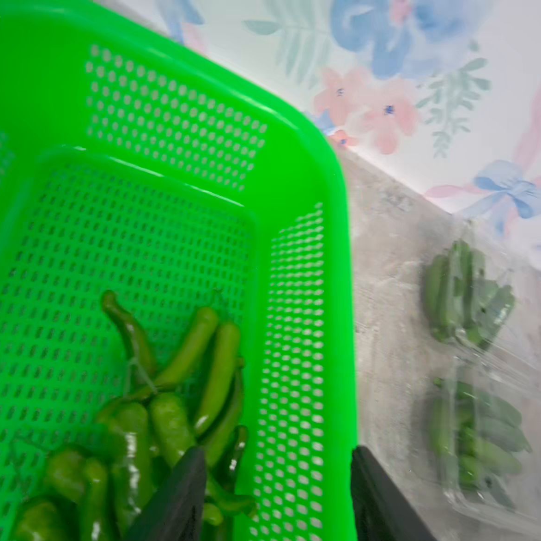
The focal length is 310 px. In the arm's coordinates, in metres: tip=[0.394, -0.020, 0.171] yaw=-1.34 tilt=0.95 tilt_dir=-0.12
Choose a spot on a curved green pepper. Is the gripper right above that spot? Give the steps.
Curved green pepper: at (96, 526)
Spot straight below the gripper: (193, 440)
Gap right in the image: about -0.048 m
Gap up in the image: about -0.037 m
Image right, in the arm's axes = (cos(yaw), sin(yaw)) = (cos(-1.34), sin(-1.34)) = (0.229, -0.973)
Image up, in the arm's axes = (-sin(yaw), cos(yaw)) = (0.973, 0.229)
Move = gap right * image right + gap up * image up = -0.048 * (0.229, -0.973) + (-0.037) * (0.973, 0.229) = (-0.047, 0.038) m
New position = tip + move = (0.394, -0.020) + (-0.047, 0.038) = (0.347, 0.018) m
Distance to move = sqrt((-0.047)^2 + 0.038^2) = 0.060 m
Lined up (within 0.02 m)? 0.060 >= 0.02, so no
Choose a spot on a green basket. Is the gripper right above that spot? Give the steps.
Green basket: at (62, 162)
Spot straight below the gripper: (193, 440)
Gap right in the image: about -0.116 m
Gap up in the image: about 0.184 m
Image right, in the arm's axes = (cos(yaw), sin(yaw)) = (cos(-1.34), sin(-1.34)) = (0.229, -0.973)
Image up, in the arm's axes = (-sin(yaw), cos(yaw)) = (0.973, 0.229)
Move = gap right * image right + gap up * image up = -0.116 * (0.229, -0.973) + 0.184 * (0.973, 0.229) = (0.152, 0.155) m
New position = tip + move = (0.394, -0.020) + (0.152, 0.155) = (0.546, 0.135) m
Distance to move = sqrt(0.152^2 + 0.155^2) = 0.217 m
Lined up (within 0.02 m)? 0.217 >= 0.02, so no
